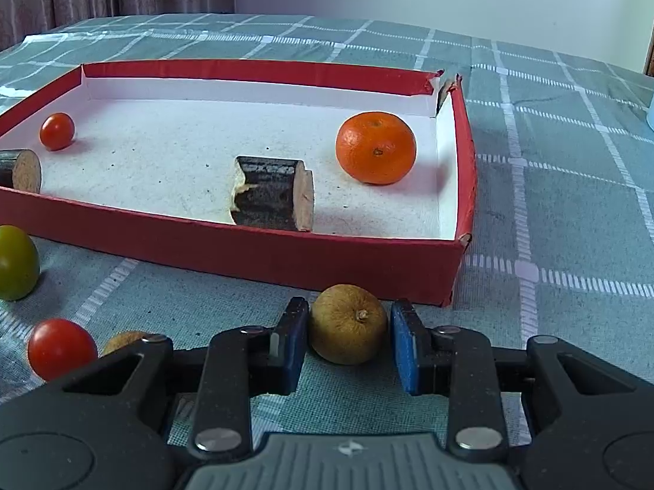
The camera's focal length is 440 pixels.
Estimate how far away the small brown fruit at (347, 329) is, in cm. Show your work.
Physical size ≈ 2.6 cm
Edges: (345, 365), (351, 285)
Apparent size = √((351 - 345)² + (365 - 285)²) = 80 px
Distance = focal length × physical size / apparent size = 440 × 2.6 / 80 = 14.3 cm
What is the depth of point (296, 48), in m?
0.479
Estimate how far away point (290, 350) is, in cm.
9.9
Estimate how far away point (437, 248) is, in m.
0.161
